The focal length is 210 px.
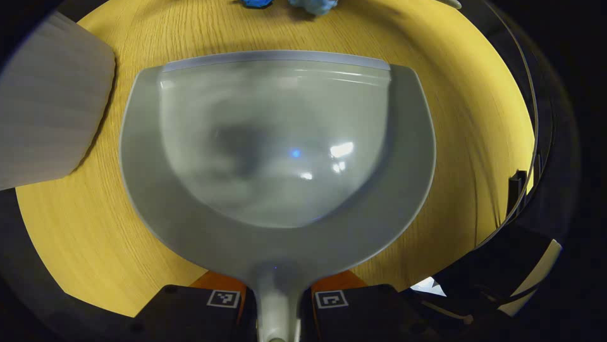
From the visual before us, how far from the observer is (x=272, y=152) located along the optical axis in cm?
12.5

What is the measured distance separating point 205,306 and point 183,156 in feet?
0.341

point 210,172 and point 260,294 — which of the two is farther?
point 210,172

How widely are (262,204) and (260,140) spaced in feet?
0.153

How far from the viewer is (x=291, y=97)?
12.1 centimetres

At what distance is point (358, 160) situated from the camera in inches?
5.25

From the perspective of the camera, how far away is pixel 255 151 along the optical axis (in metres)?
0.123

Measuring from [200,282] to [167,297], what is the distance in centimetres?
2.5

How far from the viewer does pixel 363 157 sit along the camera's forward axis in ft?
0.438

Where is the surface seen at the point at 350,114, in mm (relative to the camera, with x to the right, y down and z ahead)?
(32, -42, 129)

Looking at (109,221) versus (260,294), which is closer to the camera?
(260,294)

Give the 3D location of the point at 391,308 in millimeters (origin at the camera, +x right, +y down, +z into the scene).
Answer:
(38, 61, 57)

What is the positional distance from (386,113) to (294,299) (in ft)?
0.471

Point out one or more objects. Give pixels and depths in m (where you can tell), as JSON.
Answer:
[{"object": "wooden desktop", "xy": [80, 228]}, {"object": "ribbed grey garbage bin", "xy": [43, 115]}, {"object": "dustpan", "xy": [277, 146], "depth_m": 0.125}]

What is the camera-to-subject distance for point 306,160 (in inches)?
5.08

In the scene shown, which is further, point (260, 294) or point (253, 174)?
point (253, 174)

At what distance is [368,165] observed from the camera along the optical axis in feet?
0.440

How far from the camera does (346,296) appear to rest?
70mm
